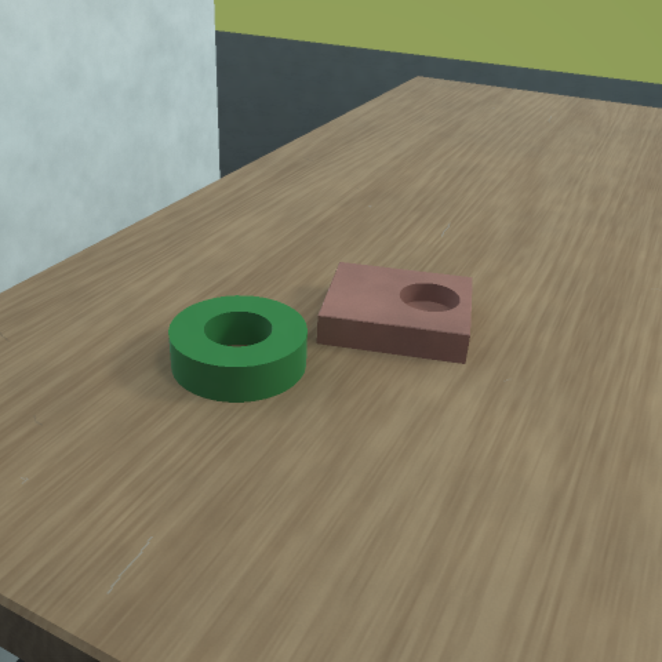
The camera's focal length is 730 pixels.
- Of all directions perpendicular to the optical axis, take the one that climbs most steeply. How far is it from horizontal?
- 59 degrees
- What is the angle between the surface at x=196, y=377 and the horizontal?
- 90 degrees
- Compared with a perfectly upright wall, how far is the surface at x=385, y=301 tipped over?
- 90 degrees
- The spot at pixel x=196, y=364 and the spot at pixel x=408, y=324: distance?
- 105 mm
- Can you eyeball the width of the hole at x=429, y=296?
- 31 mm
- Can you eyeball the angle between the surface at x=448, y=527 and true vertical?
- 90 degrees
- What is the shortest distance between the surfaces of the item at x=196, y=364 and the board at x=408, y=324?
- 9 mm
